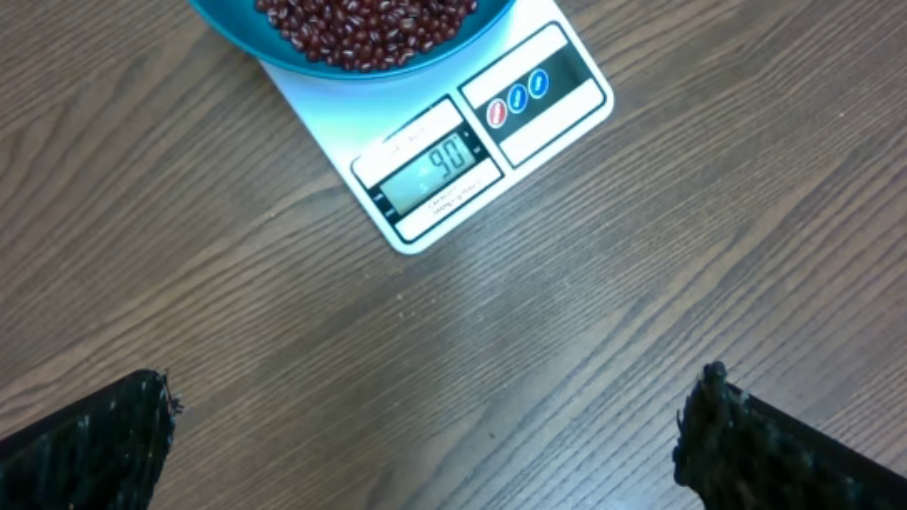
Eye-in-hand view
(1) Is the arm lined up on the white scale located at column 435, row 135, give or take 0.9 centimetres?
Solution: no
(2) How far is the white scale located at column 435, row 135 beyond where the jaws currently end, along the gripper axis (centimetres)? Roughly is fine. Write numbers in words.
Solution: twenty-two centimetres
